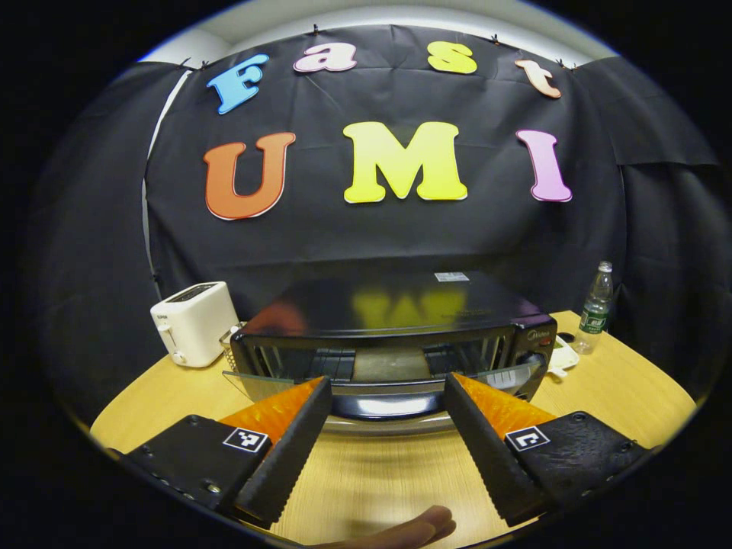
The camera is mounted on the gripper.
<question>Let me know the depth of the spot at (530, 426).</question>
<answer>I'd estimate 6.4 centimeters.</answer>
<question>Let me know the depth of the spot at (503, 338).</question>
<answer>I'd estimate 18.8 centimeters.</answer>
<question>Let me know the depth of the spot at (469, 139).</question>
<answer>I'd estimate 53.4 centimeters.</answer>
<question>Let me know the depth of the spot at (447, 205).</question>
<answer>I'd estimate 57.0 centimeters.</answer>
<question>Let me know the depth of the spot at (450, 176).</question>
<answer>I'd estimate 55.8 centimeters.</answer>
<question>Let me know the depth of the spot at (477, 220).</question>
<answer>I'd estimate 57.0 centimeters.</answer>
